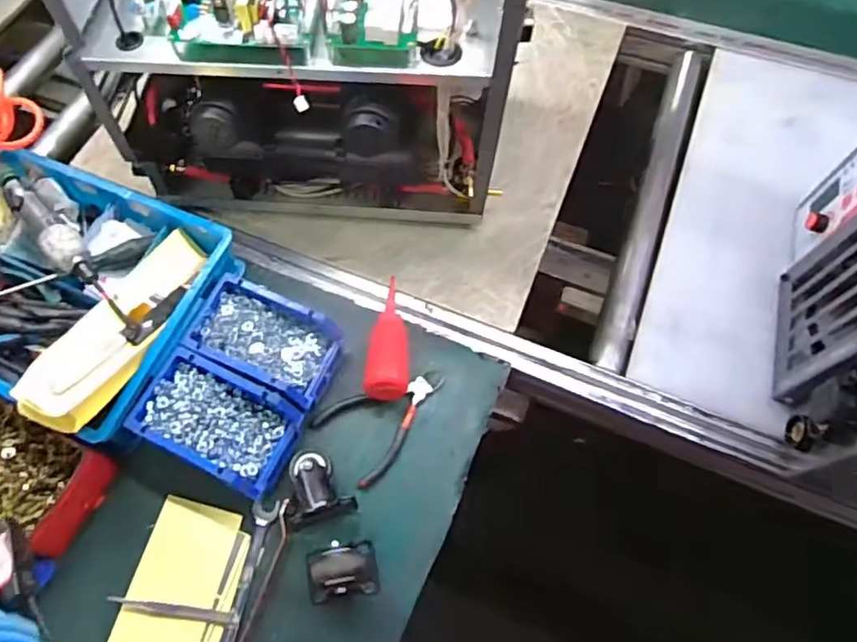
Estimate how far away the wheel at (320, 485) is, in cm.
64.2
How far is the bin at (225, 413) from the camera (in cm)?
66.5
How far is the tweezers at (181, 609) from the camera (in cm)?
60.9
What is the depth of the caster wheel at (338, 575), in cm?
59.5
